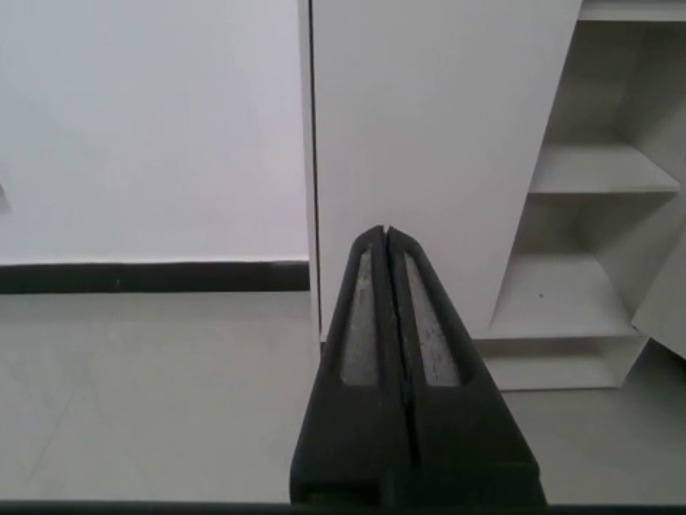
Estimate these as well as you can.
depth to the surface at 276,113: 587 millimetres.
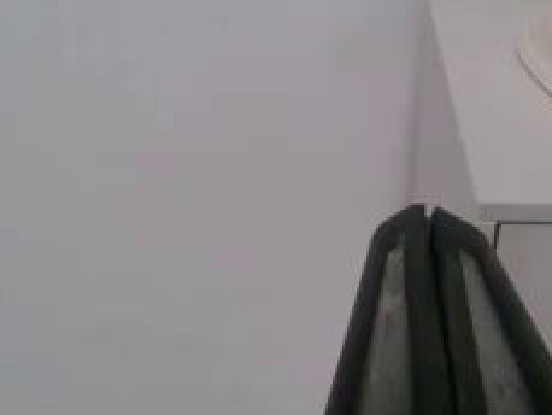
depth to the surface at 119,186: 548 millimetres.
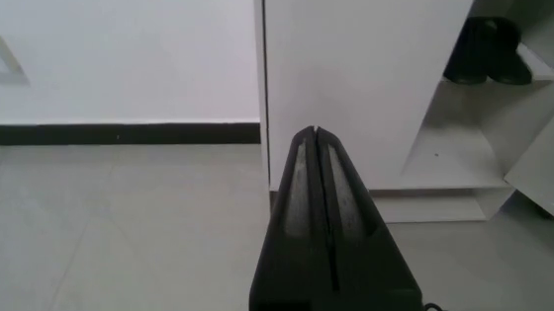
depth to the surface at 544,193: 433 millimetres.
